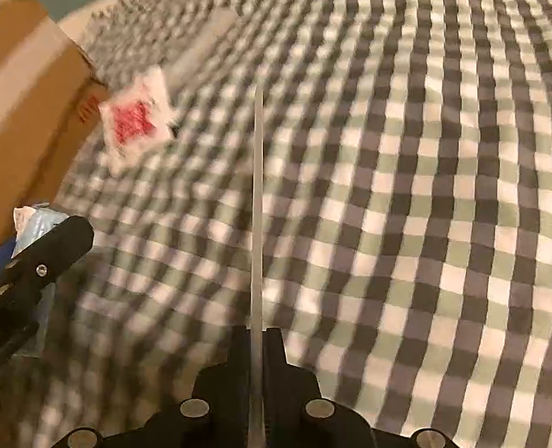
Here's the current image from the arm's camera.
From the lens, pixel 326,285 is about 13.5 centimeters away.
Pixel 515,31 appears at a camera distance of 15.6 centimeters.
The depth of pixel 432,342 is 10.9 centimeters.
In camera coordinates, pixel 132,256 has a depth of 18.0 centimeters.
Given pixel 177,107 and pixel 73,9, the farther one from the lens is pixel 73,9.
